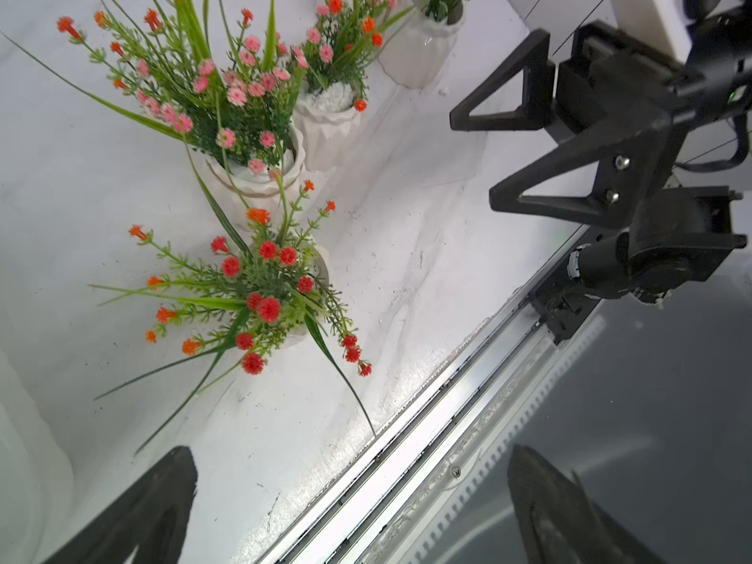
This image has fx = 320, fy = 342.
Is the pink-flowered potted gypsophila at (225, 108) positioned less than 15 centimeters from the arm's fingertips? Return a boolean.
Answer: False
In the picture from the camera on the wrist, what's the up/down difference between the white pot at (416, 52) and the gripper's direction line, in centimeters? A rough figure will do.
Answer: 14 centimeters up in the tool frame.
Give the distance from the end effector fingertips to the orange-flowered potted gypsophila at (273, 309). Use centimeters. A rough figure will do.
Answer: About 7 centimeters straight-line.
Distance from the jaw tips to the white pot at (416, 52) along the approach axis, in centimeters? A rough figure will do.
Answer: Roughly 40 centimeters.
Could you work out how far sideways the hand has to go to line up with the white pot at (416, 52), in centimeters? A rough figure will do.
Answer: 9 centimeters to the right.
